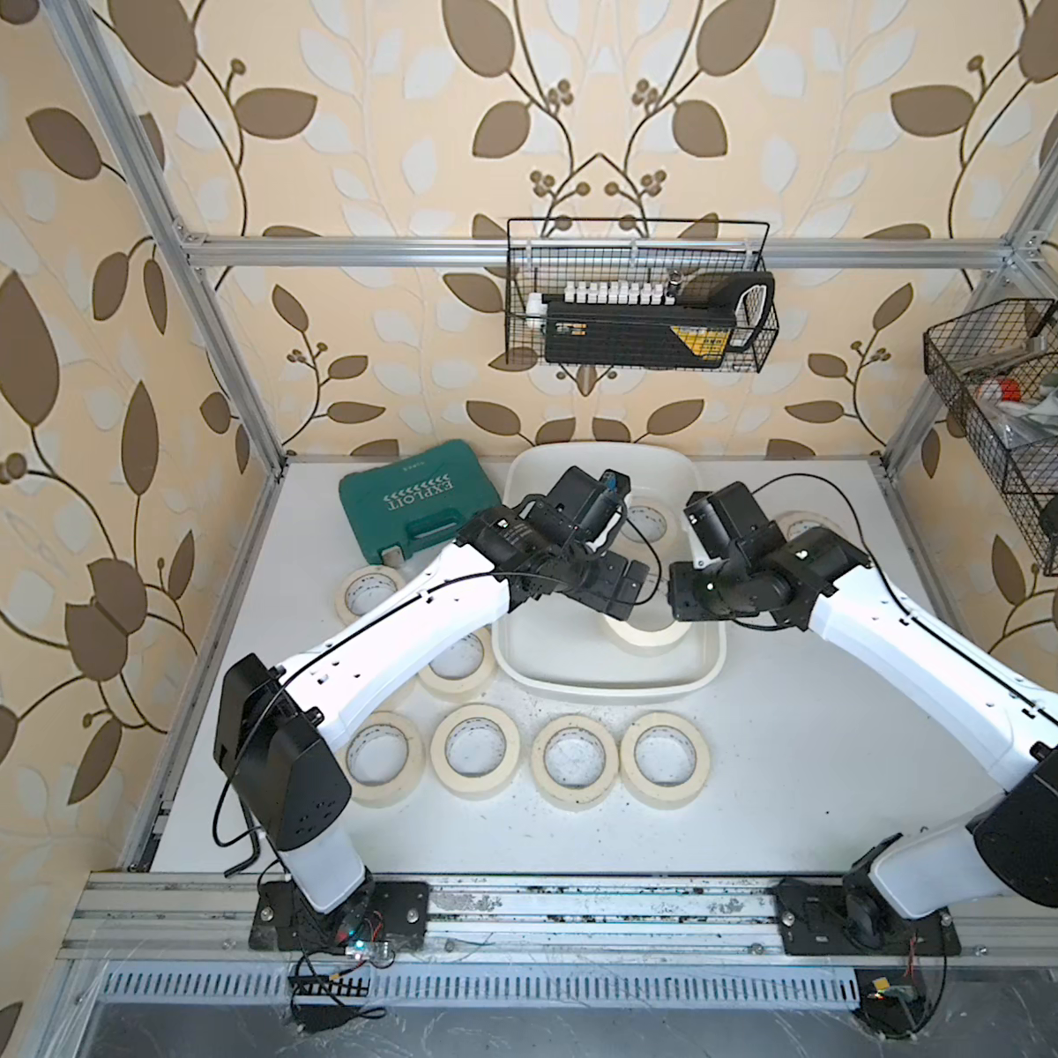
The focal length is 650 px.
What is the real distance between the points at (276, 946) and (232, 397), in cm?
83.6
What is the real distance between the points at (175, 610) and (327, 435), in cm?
42.1
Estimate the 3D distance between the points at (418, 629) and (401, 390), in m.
0.748
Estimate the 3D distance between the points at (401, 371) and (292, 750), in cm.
81.2
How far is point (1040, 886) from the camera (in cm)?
44.6
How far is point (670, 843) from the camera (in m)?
0.817
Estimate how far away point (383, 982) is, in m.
0.717
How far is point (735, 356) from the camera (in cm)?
90.4
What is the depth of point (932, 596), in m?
1.068
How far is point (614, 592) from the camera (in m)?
0.691
